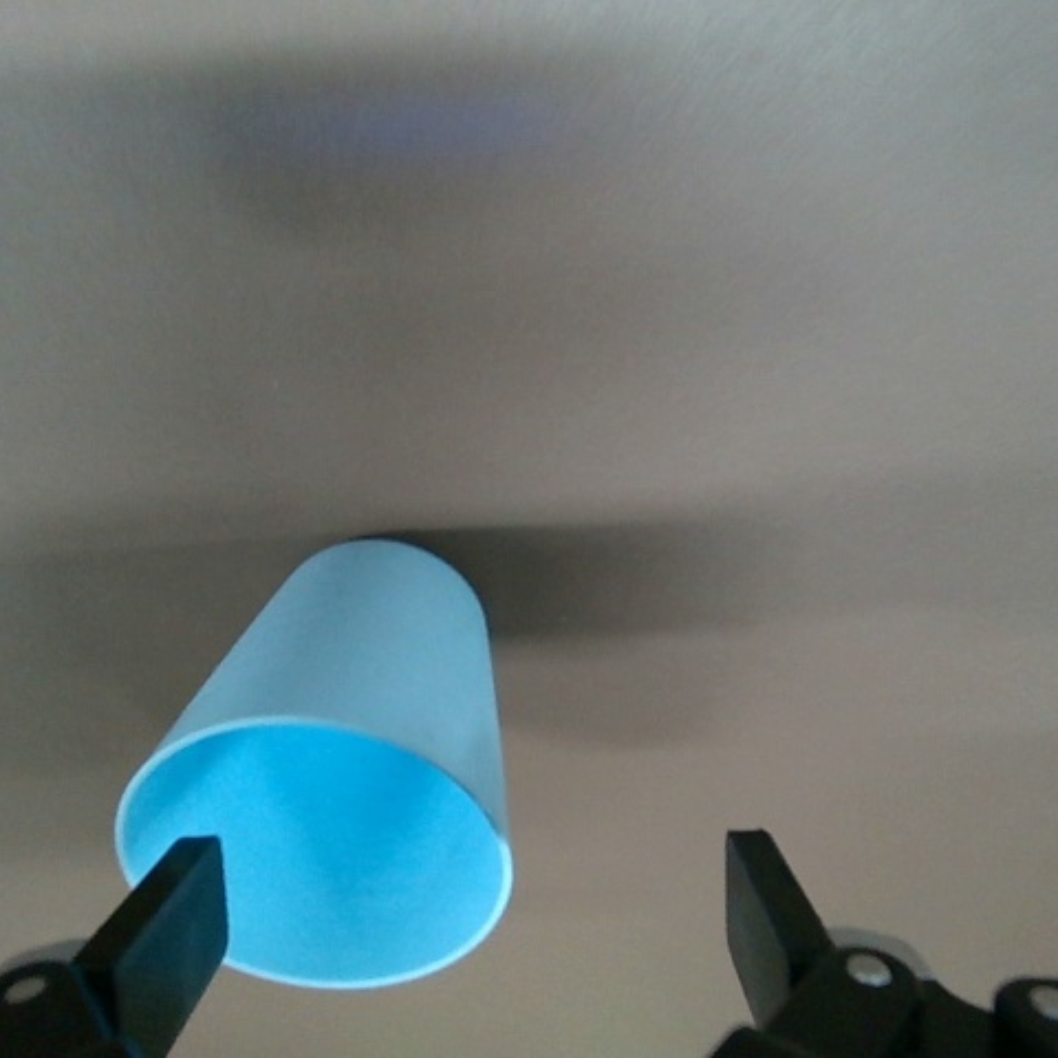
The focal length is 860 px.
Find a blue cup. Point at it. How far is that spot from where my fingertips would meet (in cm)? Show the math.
Where the fingertips would meet: pixel (478, 843), depth ≈ 16.4 cm
Blue cup: pixel (340, 761), depth ≈ 23.1 cm
Ahead = object depth − fingertip depth = 23.1 − 16.4 = 6.7 cm
Right of the fingertips ≈ -4.2 cm
Down from the fingertips ≈ 0.2 cm
Total distance = √(ahead² + right² + down²) = √(6.7² + (-4.2)² + 0.2²) = 7.9 cm
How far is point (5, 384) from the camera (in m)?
0.205
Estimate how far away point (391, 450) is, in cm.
21.1
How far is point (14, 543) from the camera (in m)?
0.226
